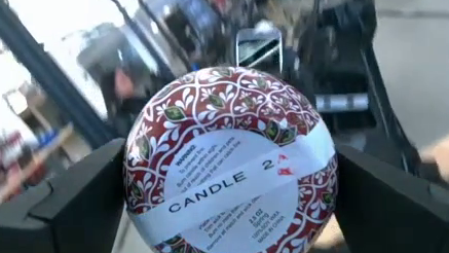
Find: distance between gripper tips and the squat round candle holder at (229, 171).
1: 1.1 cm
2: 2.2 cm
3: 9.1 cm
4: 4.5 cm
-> 2
